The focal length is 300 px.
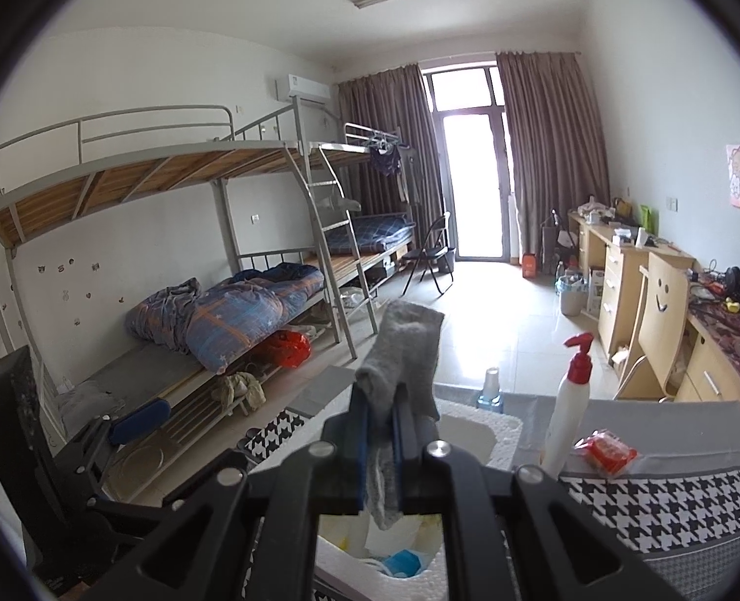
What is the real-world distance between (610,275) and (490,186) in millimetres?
2299

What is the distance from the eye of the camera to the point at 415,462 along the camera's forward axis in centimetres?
7.1

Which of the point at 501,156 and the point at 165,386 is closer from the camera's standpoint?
the point at 165,386

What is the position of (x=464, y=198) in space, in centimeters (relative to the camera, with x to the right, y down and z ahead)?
(119.7, -132.0, 357.3)

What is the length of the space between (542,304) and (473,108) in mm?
2551

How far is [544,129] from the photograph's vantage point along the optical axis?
2.62 meters

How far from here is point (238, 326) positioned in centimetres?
127.6

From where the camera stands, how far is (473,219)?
3.62 meters

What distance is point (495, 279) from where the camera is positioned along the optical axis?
3127mm

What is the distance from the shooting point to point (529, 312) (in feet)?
7.62

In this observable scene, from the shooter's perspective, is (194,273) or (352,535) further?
(194,273)

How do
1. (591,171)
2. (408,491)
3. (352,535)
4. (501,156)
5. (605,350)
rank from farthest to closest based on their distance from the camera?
(501,156) → (591,171) → (605,350) → (352,535) → (408,491)

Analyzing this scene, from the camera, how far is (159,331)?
5.022 feet

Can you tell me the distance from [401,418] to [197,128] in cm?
290.6

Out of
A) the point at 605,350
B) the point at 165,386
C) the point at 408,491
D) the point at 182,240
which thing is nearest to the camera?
the point at 408,491

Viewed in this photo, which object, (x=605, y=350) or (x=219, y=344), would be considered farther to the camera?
(x=605, y=350)

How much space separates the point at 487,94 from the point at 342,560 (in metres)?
4.16

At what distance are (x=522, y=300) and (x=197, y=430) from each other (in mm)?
2763

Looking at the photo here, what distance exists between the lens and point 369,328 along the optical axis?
2448mm

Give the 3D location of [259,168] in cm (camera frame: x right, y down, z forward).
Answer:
(-97.6, -117.0, 234.8)

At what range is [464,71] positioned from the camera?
2877 mm

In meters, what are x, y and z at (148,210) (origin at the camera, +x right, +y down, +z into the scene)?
(-1.656, -0.689, 1.716)

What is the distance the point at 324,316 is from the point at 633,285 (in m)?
2.28
